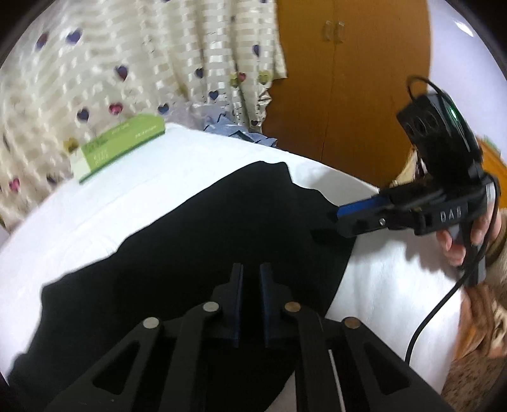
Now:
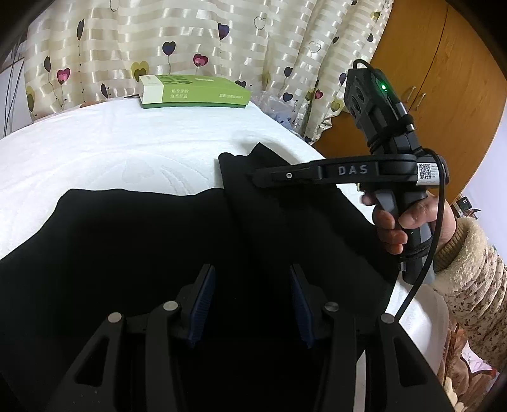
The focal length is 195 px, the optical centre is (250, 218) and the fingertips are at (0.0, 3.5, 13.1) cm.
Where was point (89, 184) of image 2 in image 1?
[56, 275]
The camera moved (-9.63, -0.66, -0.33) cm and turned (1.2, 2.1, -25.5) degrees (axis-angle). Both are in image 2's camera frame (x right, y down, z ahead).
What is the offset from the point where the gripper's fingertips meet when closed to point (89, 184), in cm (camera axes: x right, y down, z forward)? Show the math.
In image 1: (56, 275)
Lens distortion: too large to triangulate
Depth by eye ≈ 13.9 cm
Right of the camera ≈ -15.6 cm
Down from the camera ≈ -3.3 cm
From the fingertips = (right, down, depth) − fingertips = (-15.6, -3.3, 13.9) − (0.0, 3.5, 13.1) = (-15.6, -6.8, 0.8) cm
Would closing now pinch that exact spot? no
